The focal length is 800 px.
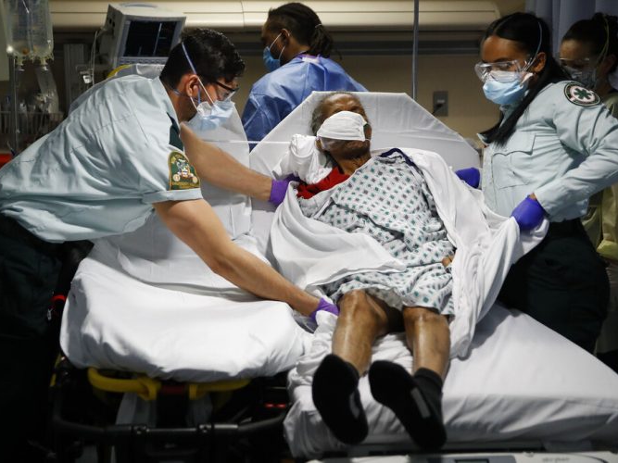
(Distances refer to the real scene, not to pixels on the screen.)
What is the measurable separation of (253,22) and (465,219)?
253 cm

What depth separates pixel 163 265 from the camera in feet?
8.21

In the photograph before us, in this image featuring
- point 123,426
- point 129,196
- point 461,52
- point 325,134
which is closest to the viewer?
point 123,426

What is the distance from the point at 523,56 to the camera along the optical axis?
262cm

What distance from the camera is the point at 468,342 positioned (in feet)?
7.07

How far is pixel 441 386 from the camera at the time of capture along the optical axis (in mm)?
1884

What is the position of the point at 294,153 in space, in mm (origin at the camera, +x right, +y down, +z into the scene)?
(-52, -274, 2805)

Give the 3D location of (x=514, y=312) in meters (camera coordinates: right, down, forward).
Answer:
(0.64, 0.25, 2.51)

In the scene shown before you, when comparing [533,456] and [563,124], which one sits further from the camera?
[563,124]

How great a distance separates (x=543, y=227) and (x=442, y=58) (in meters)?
2.89

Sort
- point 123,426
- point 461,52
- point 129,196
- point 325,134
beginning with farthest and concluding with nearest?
point 461,52 > point 325,134 > point 129,196 > point 123,426

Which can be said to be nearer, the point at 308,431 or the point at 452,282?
the point at 308,431

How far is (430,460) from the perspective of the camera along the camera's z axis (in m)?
1.87

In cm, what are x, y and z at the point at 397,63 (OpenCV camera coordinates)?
(57, -107, 512)

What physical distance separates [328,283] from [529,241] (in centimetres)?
64

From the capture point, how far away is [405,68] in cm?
514

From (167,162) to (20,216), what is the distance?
489 mm

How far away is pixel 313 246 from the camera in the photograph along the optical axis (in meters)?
2.56

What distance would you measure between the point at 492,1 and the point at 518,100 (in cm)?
256

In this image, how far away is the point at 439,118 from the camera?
5.20 meters

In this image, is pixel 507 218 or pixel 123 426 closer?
pixel 123 426

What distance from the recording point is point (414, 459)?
187 centimetres

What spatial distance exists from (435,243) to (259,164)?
72cm
